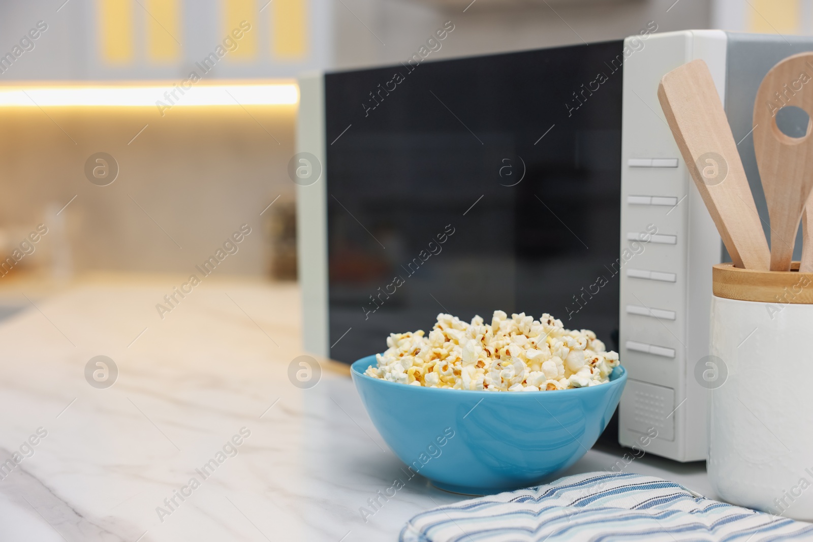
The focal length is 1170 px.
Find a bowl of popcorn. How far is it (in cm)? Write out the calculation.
Pixel: (490, 398)
Opposite edges: (365, 406), (621, 391)
Span in the image = √((621 - 365)² + (406 - 391)²) = 256 px
True span ≈ 18.1 cm
Distance from the camera = focal length × true span / span in the image = 1170 × 18.1 / 256 = 82.7 cm
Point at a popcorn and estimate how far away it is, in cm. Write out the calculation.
Pixel: (496, 357)
Opposite edges: (376, 357), (616, 354)
Span in the image = √((616 - 376)² + (357 - 354)²) = 240 px
True span ≈ 17.3 cm
Distance from the camera = focal length × true span / span in the image = 1170 × 17.3 / 240 = 84.3 cm
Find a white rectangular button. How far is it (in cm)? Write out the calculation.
Pixel: (650, 312)
Opposite edges: (627, 308), (676, 315)
Span in the image = √((676 - 627)² + (315 - 308)²) = 49 px
True span ≈ 3.8 cm
Distance from the camera = focal length × true span / span in the image = 1170 × 3.8 / 49 = 90.7 cm
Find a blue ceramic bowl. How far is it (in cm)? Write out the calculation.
Pixel: (487, 431)
Opposite edges: (372, 421), (601, 431)
Span in the image = √((601 - 372)² + (431 - 421)²) = 229 px
True span ≈ 16.0 cm
Distance from the camera = focal length × true span / span in the image = 1170 × 16.0 / 229 = 81.7 cm
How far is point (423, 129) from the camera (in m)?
1.082
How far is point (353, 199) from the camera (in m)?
1.178
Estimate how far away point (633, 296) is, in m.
0.904
